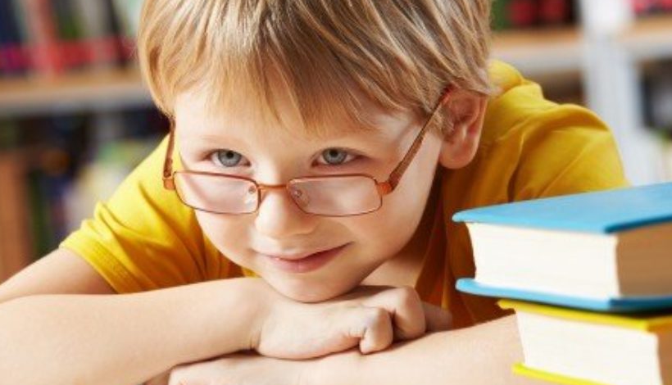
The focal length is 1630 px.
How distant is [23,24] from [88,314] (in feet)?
5.64

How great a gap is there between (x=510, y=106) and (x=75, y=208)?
1678mm

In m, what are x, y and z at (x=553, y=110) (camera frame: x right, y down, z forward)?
(0.17, -0.07, 1.30)

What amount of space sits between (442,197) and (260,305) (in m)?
0.23

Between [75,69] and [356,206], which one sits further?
[75,69]

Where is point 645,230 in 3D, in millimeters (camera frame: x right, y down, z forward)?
(144, 18, 758)

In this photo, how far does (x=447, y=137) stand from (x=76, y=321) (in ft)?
0.98

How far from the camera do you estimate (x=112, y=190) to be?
280 centimetres

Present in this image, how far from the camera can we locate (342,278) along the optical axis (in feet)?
3.72

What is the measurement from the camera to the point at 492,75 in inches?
52.6

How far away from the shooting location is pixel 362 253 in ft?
3.72

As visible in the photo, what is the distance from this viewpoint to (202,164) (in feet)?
3.66

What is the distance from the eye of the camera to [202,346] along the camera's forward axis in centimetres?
111

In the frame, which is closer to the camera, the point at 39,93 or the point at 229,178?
the point at 229,178

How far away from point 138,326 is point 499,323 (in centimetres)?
26

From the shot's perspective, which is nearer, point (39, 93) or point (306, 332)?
point (306, 332)

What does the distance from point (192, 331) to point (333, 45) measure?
0.22m

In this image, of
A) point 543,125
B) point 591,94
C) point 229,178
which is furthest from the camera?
point 591,94

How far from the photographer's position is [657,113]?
8.84ft

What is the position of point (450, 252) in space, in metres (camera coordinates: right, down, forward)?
(0.09, 0.05, 1.28)

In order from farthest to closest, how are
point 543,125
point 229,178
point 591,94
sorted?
point 591,94 > point 543,125 > point 229,178

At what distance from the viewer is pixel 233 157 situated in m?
1.09

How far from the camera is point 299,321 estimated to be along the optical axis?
1101mm
